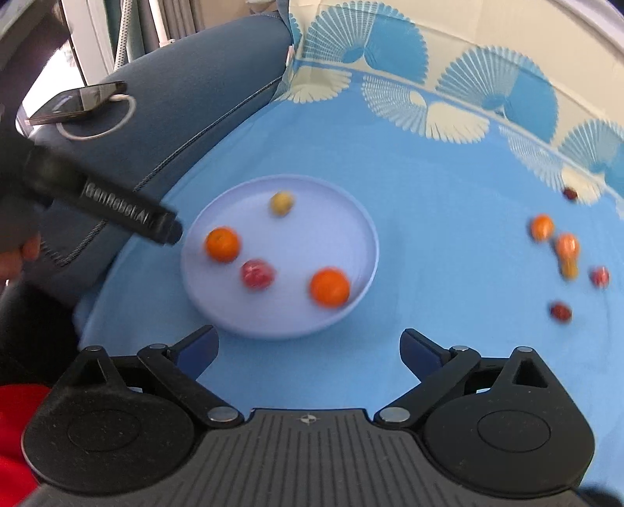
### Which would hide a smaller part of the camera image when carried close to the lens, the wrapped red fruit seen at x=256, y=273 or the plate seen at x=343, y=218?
the wrapped red fruit

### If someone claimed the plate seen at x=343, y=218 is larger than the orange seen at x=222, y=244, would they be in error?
no

